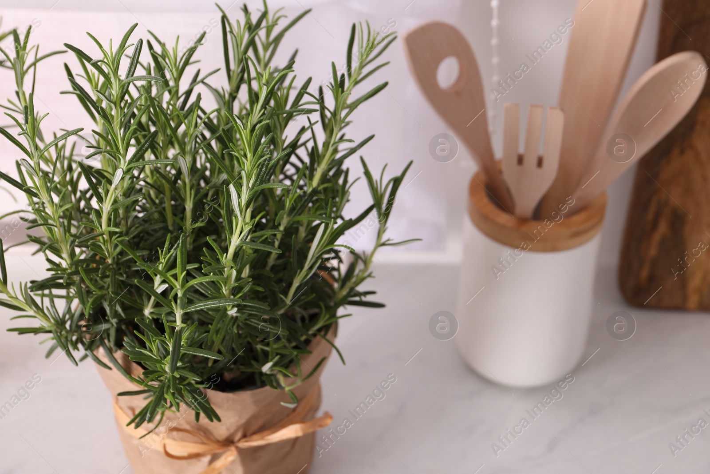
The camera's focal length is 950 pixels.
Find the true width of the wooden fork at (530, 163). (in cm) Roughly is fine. The breadth of the wooden fork at (530, 163) is about 4 centimetres.
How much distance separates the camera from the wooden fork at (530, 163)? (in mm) From the viewpoint of this photo, the wooden fork at (530, 163) is 722 millimetres away.
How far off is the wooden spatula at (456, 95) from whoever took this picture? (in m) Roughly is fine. The wooden spatula at (456, 95) appears at a camera distance of 0.73 metres.
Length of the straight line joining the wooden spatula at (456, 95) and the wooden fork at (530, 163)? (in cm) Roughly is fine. The vector from the wooden spatula at (456, 95) to the wooden fork at (530, 163) has a length of 8 centimetres.
